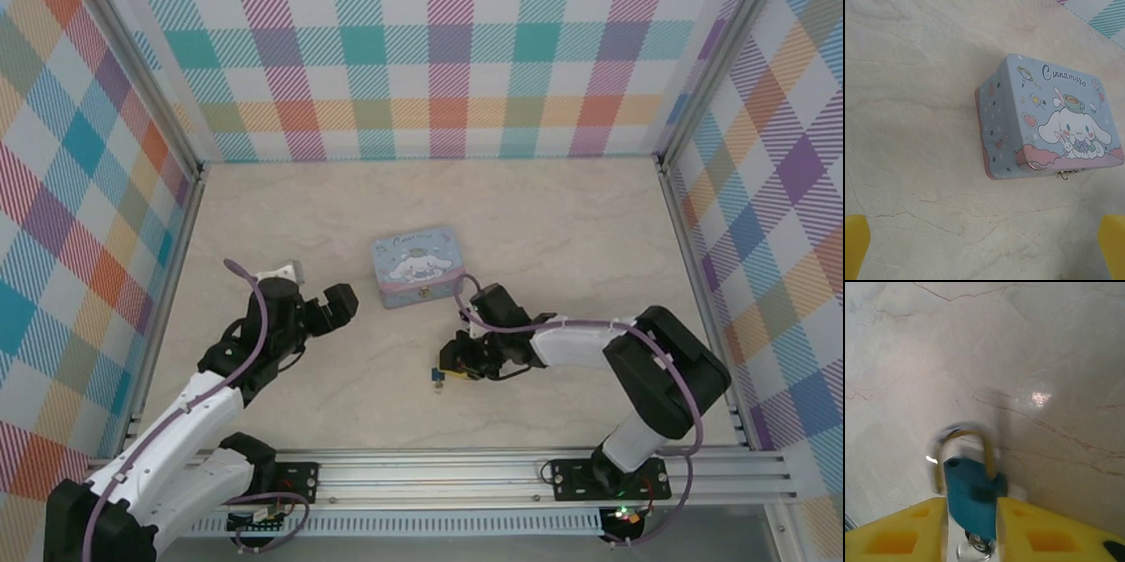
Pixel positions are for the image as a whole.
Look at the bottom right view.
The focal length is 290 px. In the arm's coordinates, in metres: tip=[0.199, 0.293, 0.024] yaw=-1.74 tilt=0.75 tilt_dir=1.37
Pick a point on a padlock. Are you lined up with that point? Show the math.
Padlock: at (968, 484)
Where the gripper would land if lowered vertically: (982, 503)
Offset right in the picture ≈ -0.006 m
Offset up in the picture ≈ 0.005 m
Picture right, in the arm's axes = (cos(yaw), sin(yaw)) = (cos(-1.74), sin(-1.74)) = (-0.168, -0.986)
Picture up, in the arm's axes = (-sin(yaw), cos(yaw)) = (0.986, -0.168)
Move = offset right × picture right + offset up × picture up = -0.006 × (-0.168, -0.986) + 0.005 × (0.986, -0.168) = (0.006, 0.005) m
Goal = tip + move = (0.199, 0.293) + (0.006, 0.005) = (0.205, 0.298) m
Distance to move = √(0.006² + 0.005²) = 0.008 m
Lined up (within 0.02 m)? 0.008 < 0.02, so yes
